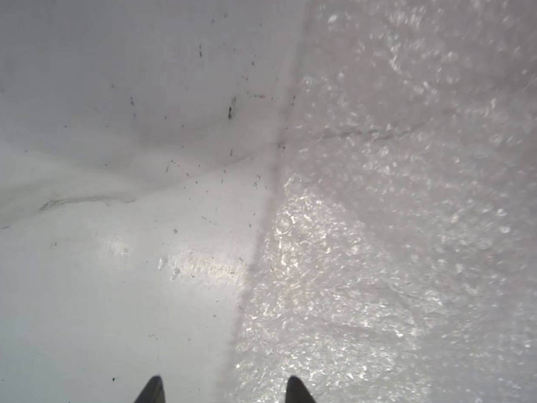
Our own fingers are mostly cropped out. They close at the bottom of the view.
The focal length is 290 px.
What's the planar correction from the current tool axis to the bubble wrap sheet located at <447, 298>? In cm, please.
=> Aligning the claw with the bubble wrap sheet located at <447, 298> in the end effector's frame takes 14.4 centimeters to the right and 3.6 centimeters down.
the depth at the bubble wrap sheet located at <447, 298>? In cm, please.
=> Estimated at 19.0 centimeters.
